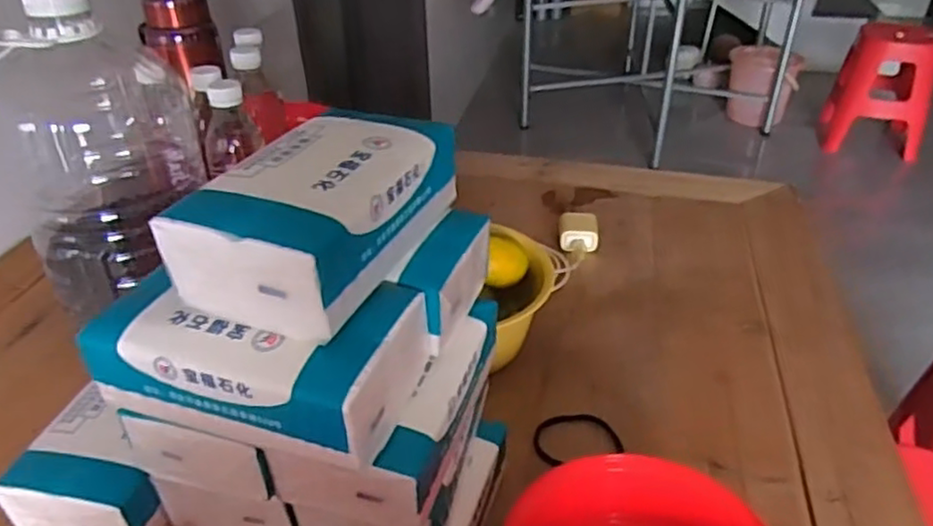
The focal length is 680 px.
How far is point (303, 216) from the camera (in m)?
0.345
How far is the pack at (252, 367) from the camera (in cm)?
36.8
